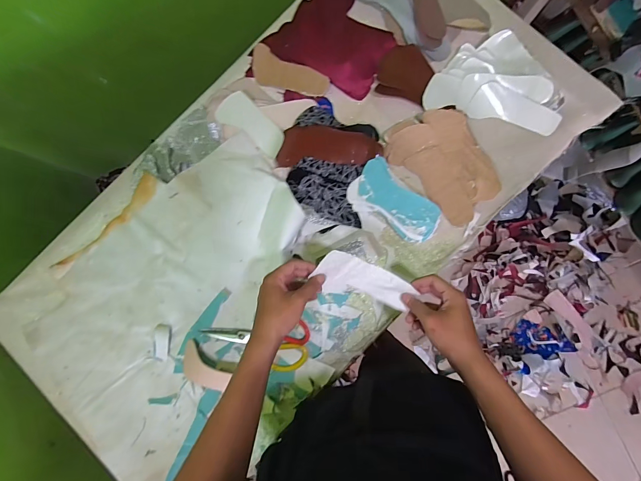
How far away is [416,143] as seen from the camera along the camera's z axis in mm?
622

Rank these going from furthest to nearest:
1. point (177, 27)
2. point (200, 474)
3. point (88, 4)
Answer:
1. point (177, 27)
2. point (88, 4)
3. point (200, 474)

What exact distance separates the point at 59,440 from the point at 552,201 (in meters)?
1.854

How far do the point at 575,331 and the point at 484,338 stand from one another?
1.229 feet

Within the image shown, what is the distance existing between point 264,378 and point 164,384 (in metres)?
0.351

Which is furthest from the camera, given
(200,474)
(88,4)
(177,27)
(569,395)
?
(569,395)

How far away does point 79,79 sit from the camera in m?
1.002

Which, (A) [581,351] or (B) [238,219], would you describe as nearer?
(B) [238,219]

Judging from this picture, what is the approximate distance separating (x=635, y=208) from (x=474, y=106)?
2.845ft

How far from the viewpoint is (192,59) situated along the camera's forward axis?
3.924 feet

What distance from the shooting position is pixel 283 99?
0.673m

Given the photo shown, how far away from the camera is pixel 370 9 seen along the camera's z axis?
25.66 inches

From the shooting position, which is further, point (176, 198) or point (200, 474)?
point (176, 198)

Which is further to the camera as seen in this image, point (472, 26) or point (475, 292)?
point (475, 292)

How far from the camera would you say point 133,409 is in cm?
63.0

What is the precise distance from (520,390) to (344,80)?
4.440 ft

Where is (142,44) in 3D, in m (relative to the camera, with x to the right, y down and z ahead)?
(-0.591, -0.650, 1.069)

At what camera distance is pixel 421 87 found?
632 mm

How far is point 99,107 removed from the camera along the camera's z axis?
1.081 m

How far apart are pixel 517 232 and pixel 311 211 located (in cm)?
109.1

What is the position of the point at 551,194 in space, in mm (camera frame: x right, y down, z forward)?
(952, -190, 1328)

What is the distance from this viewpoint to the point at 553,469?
33.5 centimetres

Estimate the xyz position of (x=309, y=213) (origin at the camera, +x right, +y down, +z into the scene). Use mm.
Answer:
(-22, -54, 637)
